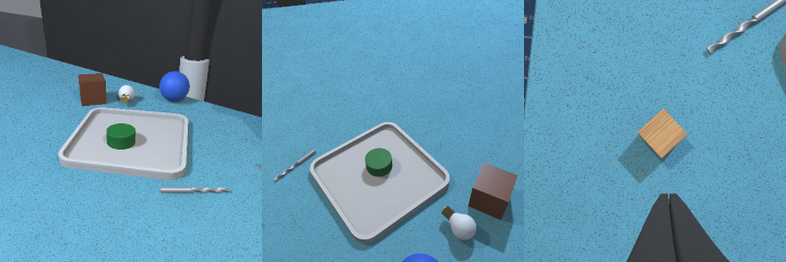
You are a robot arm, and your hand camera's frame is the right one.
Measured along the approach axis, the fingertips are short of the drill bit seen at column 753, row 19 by 15.7 cm.
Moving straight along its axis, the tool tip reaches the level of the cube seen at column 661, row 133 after 9.4 cm.
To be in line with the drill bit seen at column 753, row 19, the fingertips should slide 8.2 cm right.
